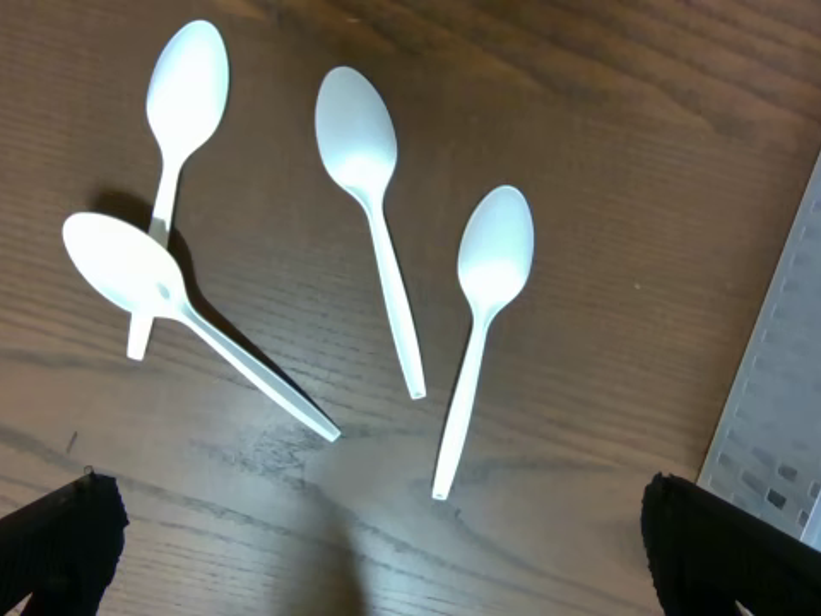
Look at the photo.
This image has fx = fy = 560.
How far forward is the white spoon near 356,136, measured from the fingertips along where the gripper points?

204 mm forward.

What left-right and up-down translation of the end effector aligns it with the white spoon near 356,136, leaving depth alone?

Slide 9 mm left and 30 mm up.

